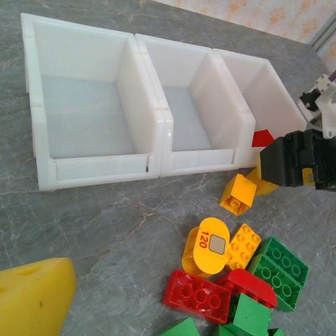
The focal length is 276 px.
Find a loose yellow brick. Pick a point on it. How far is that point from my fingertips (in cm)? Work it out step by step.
Where the fingertips would meet: pixel (207, 270), depth ≈ 9.4 cm
Loose yellow brick: pixel (237, 194), depth ≈ 34.9 cm
Forward = object depth - fingertip depth = 34.9 - 9.4 = 25.5 cm
Right of the fingertips ≈ 4.2 cm
Down from the fingertips ≈ -0.2 cm
Distance = √(forward² + right² + down²) = √(25.5² + 4.2² + (-0.2)²) = 25.8 cm
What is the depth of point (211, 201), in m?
0.364
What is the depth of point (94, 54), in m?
0.342
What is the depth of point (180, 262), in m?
0.302
